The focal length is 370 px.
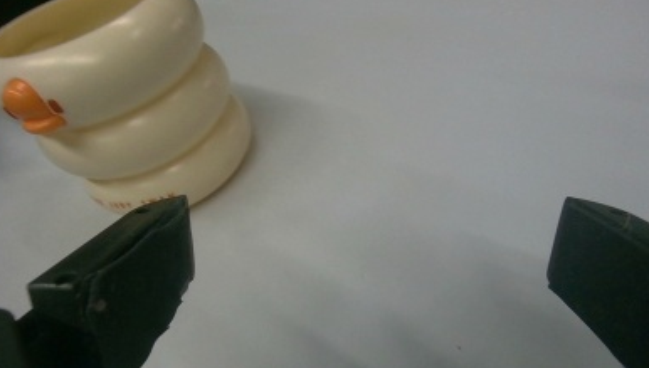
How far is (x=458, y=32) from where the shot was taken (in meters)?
0.27

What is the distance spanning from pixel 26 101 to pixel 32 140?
0.21 meters

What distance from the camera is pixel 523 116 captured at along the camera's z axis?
198 millimetres

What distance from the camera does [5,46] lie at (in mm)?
172

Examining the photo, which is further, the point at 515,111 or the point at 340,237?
the point at 515,111

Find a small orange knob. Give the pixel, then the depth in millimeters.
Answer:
(29, 106), 140 millimeters

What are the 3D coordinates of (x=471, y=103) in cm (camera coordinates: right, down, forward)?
(8.7, -4.8, 21.5)

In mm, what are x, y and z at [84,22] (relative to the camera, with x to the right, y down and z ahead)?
(-130, -88, 202)

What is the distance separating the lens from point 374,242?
0.551 ft

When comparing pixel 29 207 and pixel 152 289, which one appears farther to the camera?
pixel 29 207

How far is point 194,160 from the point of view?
18.7cm

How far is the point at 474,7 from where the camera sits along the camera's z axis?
0.29 m

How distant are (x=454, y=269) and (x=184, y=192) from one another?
0.14 meters

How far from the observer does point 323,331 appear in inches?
5.75

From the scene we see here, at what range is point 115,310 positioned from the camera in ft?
0.19

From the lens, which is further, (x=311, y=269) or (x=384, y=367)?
(x=311, y=269)

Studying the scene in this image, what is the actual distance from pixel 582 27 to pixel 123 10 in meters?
0.28

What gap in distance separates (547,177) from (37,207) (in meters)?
0.30
